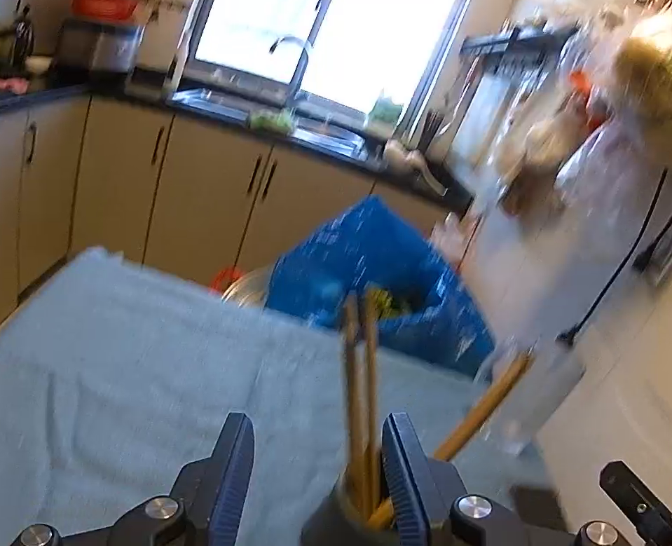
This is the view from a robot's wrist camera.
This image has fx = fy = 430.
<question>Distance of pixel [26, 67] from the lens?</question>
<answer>117.6 cm</answer>
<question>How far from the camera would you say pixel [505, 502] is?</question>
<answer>42.8 cm</answer>
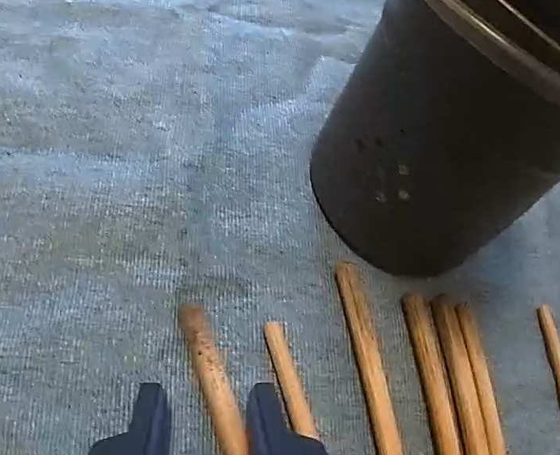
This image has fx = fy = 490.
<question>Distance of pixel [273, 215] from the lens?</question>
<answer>16.5 cm</answer>
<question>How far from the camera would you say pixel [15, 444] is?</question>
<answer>10.3 cm</answer>
